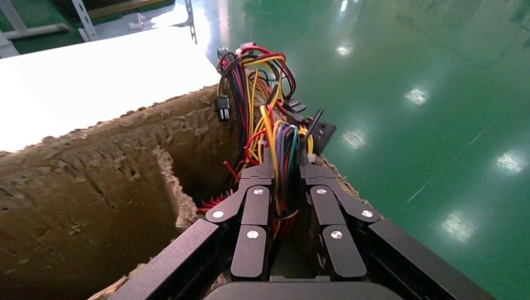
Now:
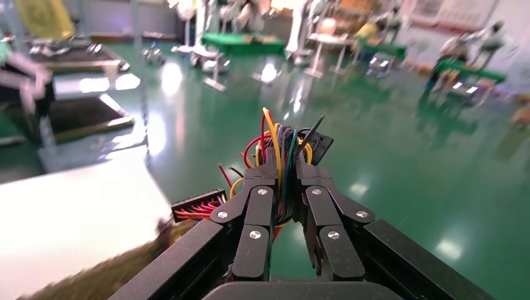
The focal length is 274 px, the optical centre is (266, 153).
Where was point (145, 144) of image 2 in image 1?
[189, 25]
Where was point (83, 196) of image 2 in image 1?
[124, 67]
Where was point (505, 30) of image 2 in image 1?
out of view
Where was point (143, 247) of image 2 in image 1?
[205, 92]
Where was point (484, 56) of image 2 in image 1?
out of view
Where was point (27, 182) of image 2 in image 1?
[61, 50]
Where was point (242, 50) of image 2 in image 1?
out of view
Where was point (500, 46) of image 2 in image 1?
out of view
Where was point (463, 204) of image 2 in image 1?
out of view
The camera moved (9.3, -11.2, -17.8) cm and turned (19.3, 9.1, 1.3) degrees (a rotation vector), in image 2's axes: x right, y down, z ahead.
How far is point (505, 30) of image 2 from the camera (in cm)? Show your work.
In image 1: out of view, so can't triangulate
Estimated depth ≈ 400.7 cm
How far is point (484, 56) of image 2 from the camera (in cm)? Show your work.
In image 1: out of view, so can't triangulate
Estimated depth ≈ 422.2 cm
